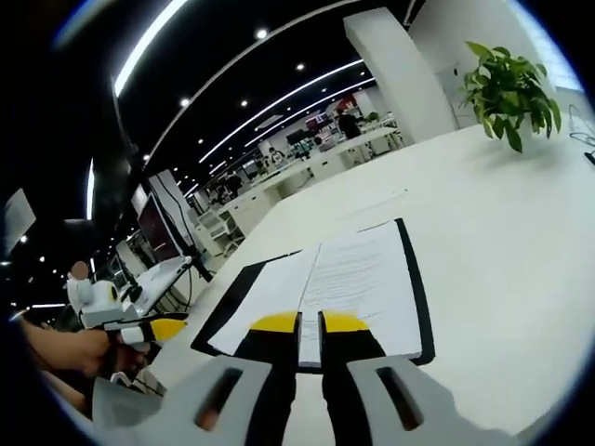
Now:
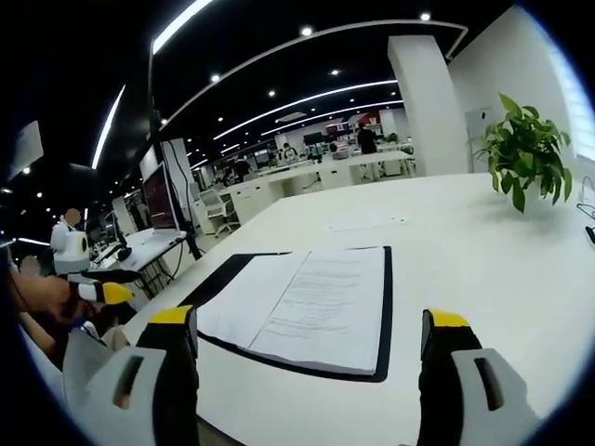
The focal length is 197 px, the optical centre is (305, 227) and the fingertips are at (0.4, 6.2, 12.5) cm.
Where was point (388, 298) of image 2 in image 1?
[414, 270]
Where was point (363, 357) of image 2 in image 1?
[405, 340]
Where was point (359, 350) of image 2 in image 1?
[399, 334]
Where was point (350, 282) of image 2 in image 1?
[370, 264]
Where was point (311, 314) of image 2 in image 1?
[339, 307]
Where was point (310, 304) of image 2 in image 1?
[334, 297]
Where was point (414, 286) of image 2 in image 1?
[436, 251]
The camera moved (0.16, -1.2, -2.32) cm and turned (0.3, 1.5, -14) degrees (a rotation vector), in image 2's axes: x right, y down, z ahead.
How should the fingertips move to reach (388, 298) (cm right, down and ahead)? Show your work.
Match in image 1: (414, 270)
Lens distortion: too large to triangulate
Estimated depth ≈ 28.7 cm
Right of the camera ≈ 13.6 cm
Down from the camera ≈ 11.6 cm
Offset = (right, down, depth) - fingertips = (13.6, 11.6, 28.7) - (0.4, 6.2, 12.5) = (13.2, 5.4, 16.2) cm
Between the fingers? no
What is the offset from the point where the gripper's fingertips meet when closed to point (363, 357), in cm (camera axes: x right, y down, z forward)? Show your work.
Match in image 1: (405, 340)
Lens distortion: too large to triangulate
Estimated depth ≈ 19.7 cm
Right of the camera ≈ 7.2 cm
Down from the camera ≈ 16.0 cm
Offset = (right, down, depth) - fingertips = (7.2, 16.0, 19.7) - (0.4, 6.2, 12.5) = (6.8, 9.8, 7.2) cm
Between the fingers? no
